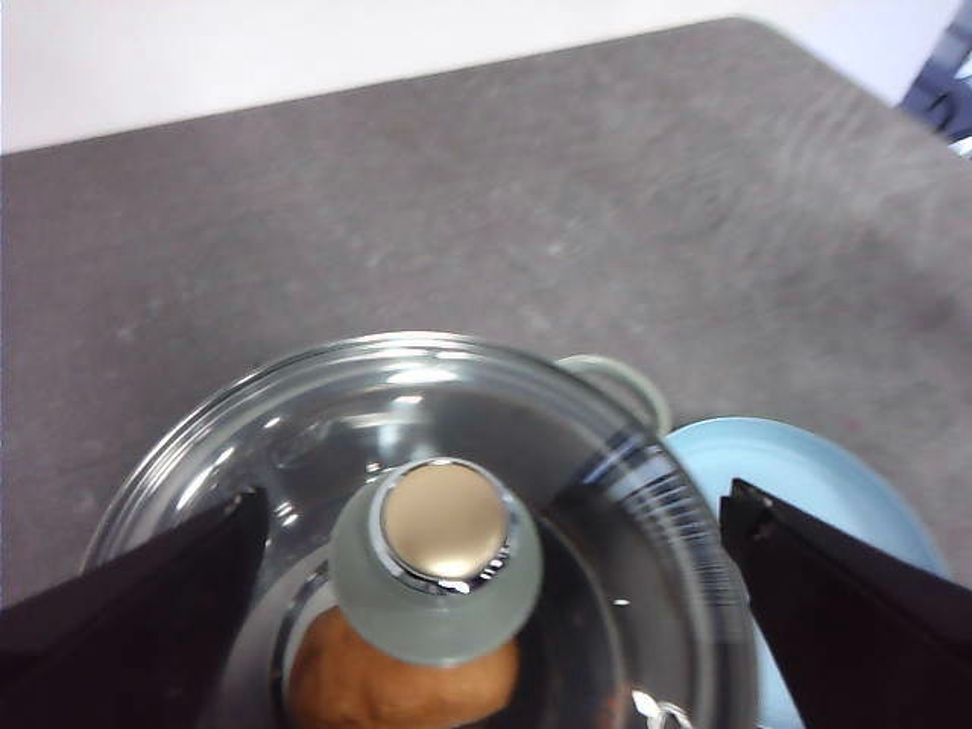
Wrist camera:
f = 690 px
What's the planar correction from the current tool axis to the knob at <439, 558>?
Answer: Go 0.7 inches to the left and 2.3 inches down.
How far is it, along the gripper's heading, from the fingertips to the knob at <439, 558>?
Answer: 2.4 inches.
